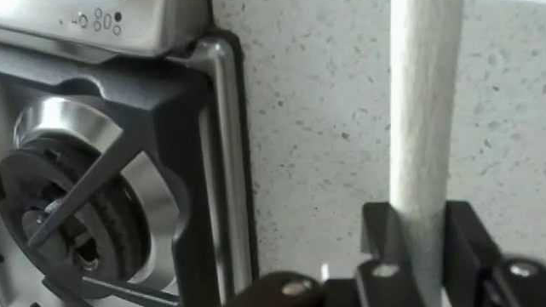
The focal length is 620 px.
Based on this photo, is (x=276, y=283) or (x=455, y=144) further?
(x=455, y=144)

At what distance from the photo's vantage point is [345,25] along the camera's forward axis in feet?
0.821

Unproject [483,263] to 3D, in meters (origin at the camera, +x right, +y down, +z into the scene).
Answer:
(0.047, 0.024, 0.136)

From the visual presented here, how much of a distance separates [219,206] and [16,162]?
16.7cm

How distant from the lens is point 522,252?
0.253 metres

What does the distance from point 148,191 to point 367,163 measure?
174 mm

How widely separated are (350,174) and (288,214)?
47 mm

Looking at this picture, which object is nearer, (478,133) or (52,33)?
(478,133)

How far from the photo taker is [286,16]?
0.263 meters

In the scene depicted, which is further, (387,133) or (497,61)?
(387,133)

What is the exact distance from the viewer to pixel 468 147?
0.245 meters

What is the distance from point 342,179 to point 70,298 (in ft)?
0.675

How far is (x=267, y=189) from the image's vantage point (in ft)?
1.028

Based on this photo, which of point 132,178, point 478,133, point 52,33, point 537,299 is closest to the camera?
point 537,299

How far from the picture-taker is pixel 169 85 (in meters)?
0.276

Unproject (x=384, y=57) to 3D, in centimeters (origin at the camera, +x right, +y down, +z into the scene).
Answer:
(4.4, -3.8, 24.7)

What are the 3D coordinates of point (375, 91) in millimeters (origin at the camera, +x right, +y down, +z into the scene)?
(42, -25, 256)

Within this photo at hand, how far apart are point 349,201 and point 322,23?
0.084 m

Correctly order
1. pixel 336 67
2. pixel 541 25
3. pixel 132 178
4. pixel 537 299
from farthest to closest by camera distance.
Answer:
pixel 132 178, pixel 336 67, pixel 541 25, pixel 537 299

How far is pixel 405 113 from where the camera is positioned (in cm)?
14.9

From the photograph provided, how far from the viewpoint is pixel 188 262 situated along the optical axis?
309 mm

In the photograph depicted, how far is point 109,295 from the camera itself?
14.65 inches

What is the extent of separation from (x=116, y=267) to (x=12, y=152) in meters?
0.097
